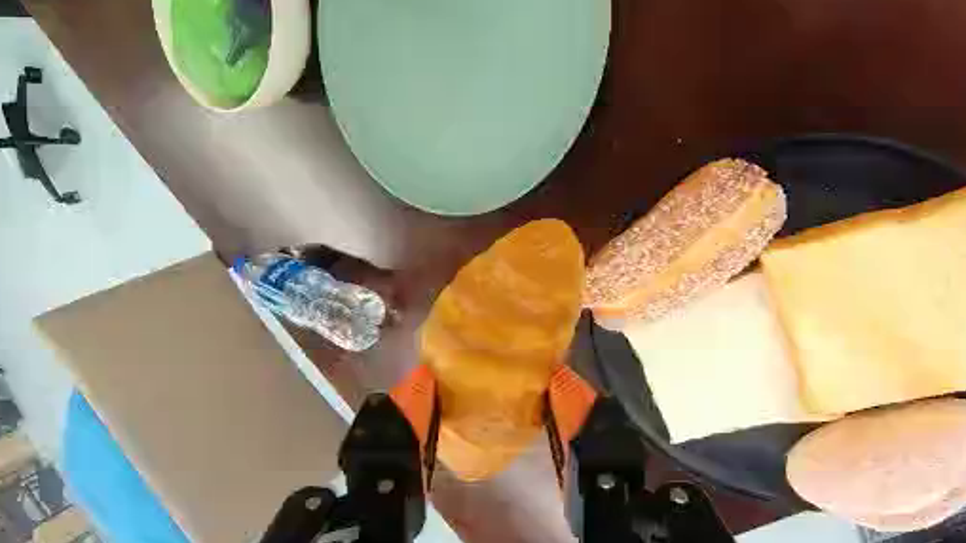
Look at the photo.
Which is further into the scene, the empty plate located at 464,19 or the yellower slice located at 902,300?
the empty plate

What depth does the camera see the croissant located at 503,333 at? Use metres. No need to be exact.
0.17 metres

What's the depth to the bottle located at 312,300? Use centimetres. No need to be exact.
46 centimetres

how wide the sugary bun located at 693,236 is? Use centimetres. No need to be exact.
6 centimetres

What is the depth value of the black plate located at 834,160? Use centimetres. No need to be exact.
26 centimetres

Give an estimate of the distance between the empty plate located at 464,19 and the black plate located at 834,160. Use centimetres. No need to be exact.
27 centimetres

